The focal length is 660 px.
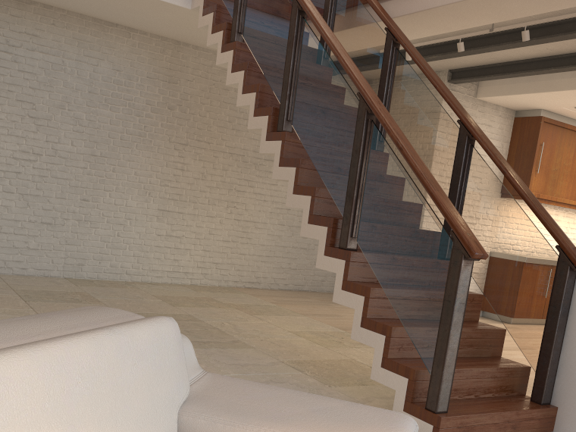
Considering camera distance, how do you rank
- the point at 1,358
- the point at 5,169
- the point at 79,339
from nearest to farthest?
the point at 1,358, the point at 79,339, the point at 5,169

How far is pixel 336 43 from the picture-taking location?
184 inches

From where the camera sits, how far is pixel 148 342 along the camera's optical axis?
1900 millimetres

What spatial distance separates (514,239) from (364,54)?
7.77ft

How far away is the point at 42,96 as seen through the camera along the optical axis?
752 cm

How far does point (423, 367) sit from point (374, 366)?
0.34 m

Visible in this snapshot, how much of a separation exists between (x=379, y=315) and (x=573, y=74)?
479 centimetres

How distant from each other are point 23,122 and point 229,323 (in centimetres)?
324

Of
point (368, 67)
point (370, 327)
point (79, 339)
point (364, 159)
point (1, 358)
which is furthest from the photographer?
point (368, 67)

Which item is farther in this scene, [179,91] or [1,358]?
[179,91]

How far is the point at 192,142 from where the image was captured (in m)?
8.41

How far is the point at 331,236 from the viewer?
14.4 ft

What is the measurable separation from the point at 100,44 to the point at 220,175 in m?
1.98

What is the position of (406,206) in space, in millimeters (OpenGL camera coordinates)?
(688, 53, -3861)

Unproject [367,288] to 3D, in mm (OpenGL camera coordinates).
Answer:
(483, -438, -4006)

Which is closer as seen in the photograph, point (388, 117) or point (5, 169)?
point (388, 117)

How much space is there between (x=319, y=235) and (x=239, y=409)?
8.44 ft

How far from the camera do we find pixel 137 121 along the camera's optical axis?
8052 millimetres

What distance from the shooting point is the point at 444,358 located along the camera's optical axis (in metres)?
3.39

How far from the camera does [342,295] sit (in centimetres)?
422

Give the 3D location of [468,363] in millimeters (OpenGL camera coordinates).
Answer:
(1103, -893, -3919)

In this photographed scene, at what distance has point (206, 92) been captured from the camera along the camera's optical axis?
847 cm

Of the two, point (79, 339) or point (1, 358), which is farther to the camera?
point (79, 339)
